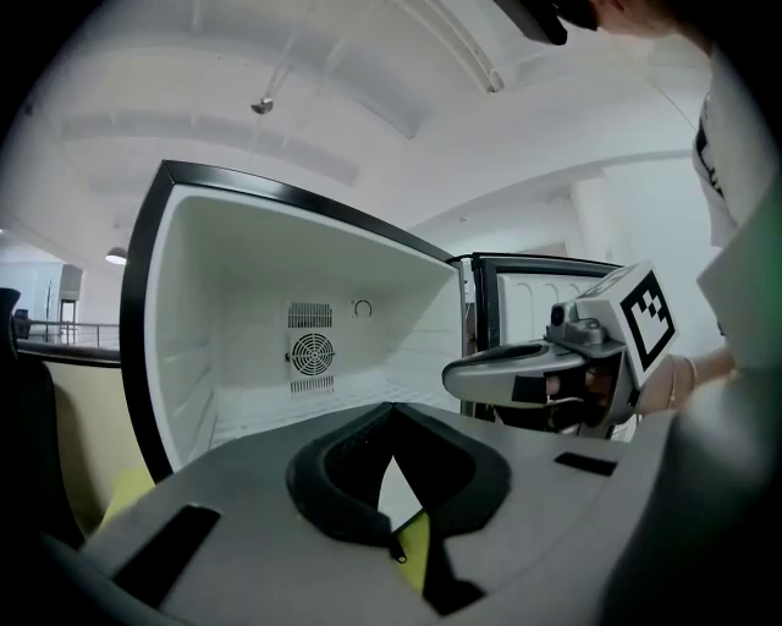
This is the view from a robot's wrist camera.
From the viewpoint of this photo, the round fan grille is 14 in away.
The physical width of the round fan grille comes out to 3 in.
